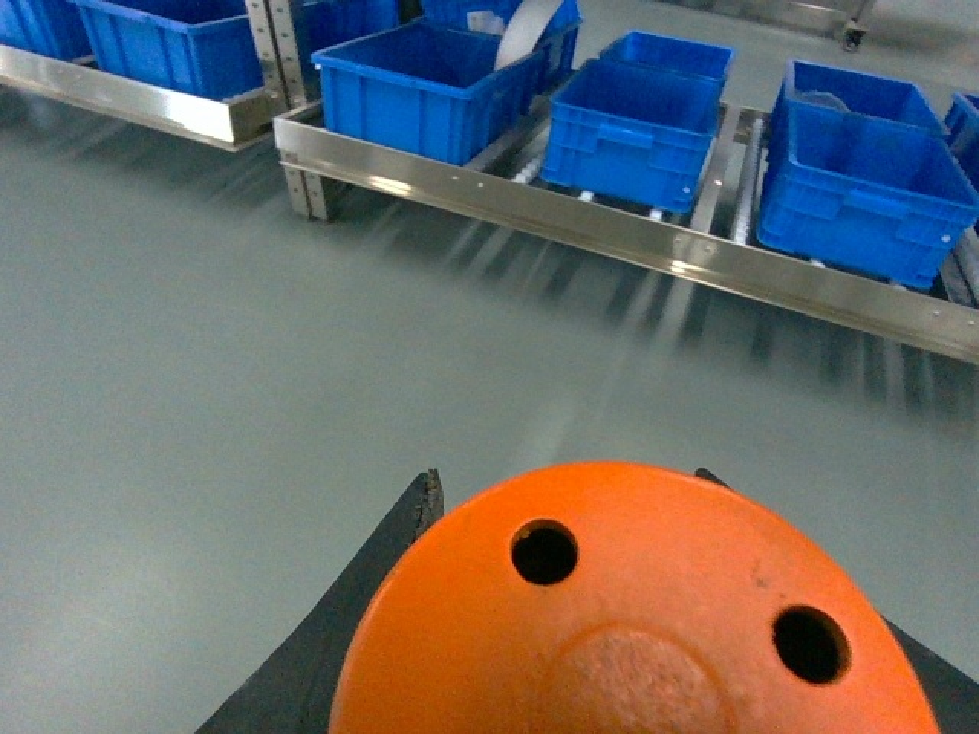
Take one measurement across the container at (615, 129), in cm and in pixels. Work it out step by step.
Physical span ≈ 30.3 cm
Edge pixels: (552, 117), (707, 148)
Apparent span = √((707 - 552)² + (148 - 117)²) = 158 px
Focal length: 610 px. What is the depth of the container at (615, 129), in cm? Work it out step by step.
Distance = focal length · physical span / apparent span = 610 · 30.3 / 158 = 117.0 cm
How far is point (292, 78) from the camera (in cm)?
140.8
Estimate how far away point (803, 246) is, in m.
1.173
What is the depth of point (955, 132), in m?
1.568
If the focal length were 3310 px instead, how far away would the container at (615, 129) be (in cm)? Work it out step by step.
Distance = focal length · physical span / apparent span = 3310 · 30.3 / 158 = 634.8 cm
